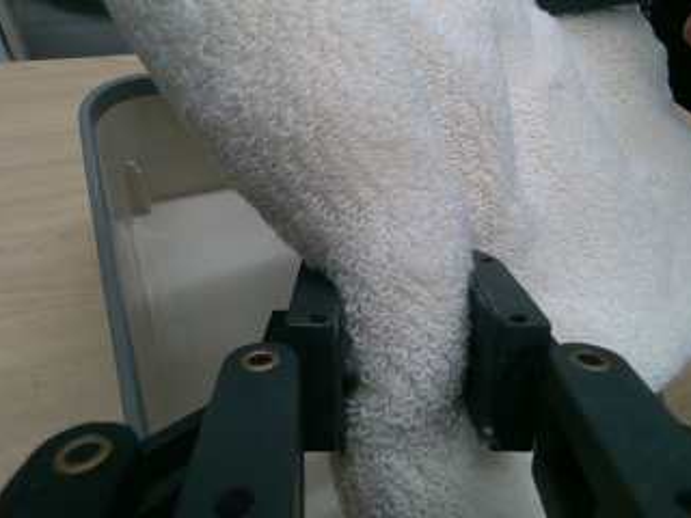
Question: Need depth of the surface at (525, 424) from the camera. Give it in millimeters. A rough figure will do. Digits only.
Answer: 77

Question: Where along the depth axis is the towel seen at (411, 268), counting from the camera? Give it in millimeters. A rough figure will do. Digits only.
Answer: 81

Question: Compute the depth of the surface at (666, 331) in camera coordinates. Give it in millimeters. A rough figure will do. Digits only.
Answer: 127

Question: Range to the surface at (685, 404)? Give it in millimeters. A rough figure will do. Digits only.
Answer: 280

